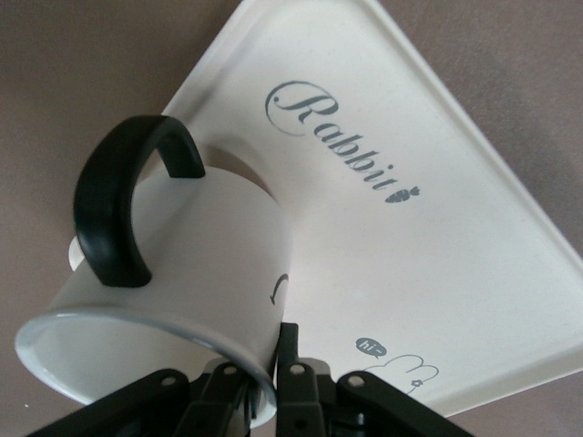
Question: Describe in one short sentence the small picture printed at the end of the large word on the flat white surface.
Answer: It is a small gray carrot.

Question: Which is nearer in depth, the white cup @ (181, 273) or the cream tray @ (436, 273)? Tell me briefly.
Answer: Looks like the white cup.

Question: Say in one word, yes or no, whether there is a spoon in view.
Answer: No

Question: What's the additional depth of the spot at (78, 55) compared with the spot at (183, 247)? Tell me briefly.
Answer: Just about 28mm.

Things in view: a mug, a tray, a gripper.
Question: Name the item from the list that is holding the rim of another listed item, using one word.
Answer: Gripper

